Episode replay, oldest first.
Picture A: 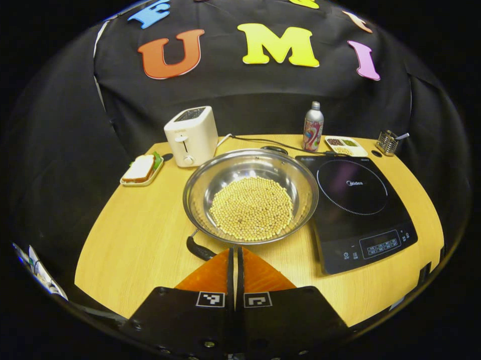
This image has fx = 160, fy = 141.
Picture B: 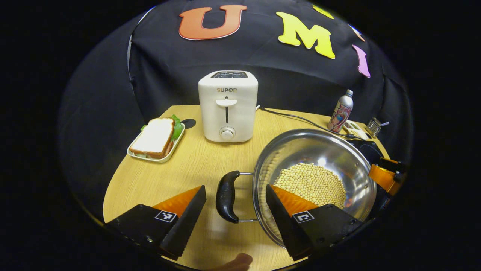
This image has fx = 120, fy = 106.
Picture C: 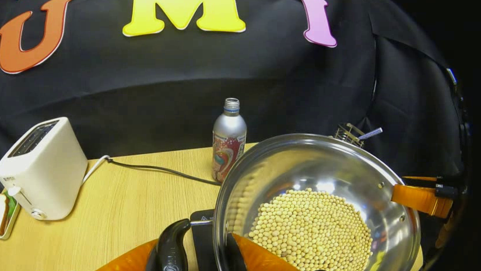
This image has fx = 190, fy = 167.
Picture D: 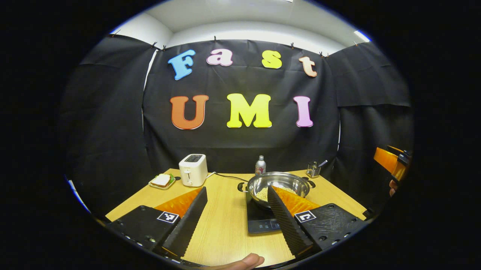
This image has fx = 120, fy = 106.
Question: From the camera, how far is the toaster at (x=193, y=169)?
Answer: Estimated at 0.563 meters.

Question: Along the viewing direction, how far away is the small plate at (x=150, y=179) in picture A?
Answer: The camera is 0.426 meters from the small plate at (x=150, y=179) in picture A.

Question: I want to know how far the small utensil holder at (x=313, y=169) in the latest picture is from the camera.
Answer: The depth is 0.627 meters.

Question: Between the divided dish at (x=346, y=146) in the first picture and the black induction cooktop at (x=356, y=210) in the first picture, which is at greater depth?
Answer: The divided dish is more distant.

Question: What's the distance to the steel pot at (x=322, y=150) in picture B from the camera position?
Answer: It's about 0.219 meters away.

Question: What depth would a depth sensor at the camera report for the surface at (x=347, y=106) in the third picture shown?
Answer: Estimated at 0.746 meters.

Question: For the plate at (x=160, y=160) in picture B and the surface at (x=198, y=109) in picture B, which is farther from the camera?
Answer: The surface at (x=198, y=109) in picture B, by depth.

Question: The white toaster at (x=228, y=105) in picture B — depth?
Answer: 0.196 meters.

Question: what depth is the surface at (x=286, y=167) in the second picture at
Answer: I'd estimate 0.219 meters.

